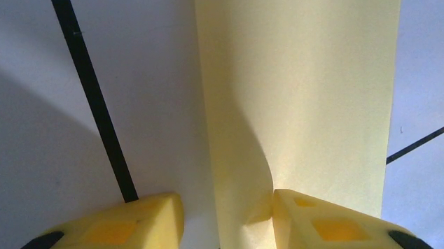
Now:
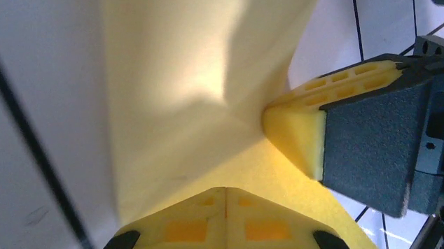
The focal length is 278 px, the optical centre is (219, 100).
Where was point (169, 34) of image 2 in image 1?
[274, 41]
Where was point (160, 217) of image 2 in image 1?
on the gripper
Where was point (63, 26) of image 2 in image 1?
[161, 26]
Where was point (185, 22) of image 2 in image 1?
[294, 26]
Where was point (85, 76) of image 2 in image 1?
[176, 85]
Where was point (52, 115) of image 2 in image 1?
[139, 125]
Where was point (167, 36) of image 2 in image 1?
[271, 43]
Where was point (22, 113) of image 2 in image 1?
[109, 121]
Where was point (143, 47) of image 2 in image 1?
[242, 54]
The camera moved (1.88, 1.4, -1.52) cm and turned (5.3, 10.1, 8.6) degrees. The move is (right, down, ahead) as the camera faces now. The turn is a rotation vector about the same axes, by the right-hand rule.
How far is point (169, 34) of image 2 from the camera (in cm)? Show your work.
In image 1: (274, 41)
Lens distortion: small
Without the rotation = (274, 41) rotated by (-5.3, -10.1, -8.6) degrees = (217, 64)
Parallax in x = 217 - 169 = 48 px
Pixels from centre = 217 - 219 = -2 px
Depth = (focal length * move right - pixels from centre * move ahead) / parallax = (278 * 1.88 - (-2) * (-1.52)) / 48 = (522.64 - 3.04) / 48 = 519.6 / 48 = 10.8 cm
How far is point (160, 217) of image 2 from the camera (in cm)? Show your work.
In image 1: it moves with the camera, so can't triangulate
Estimated depth: about 7.1 cm
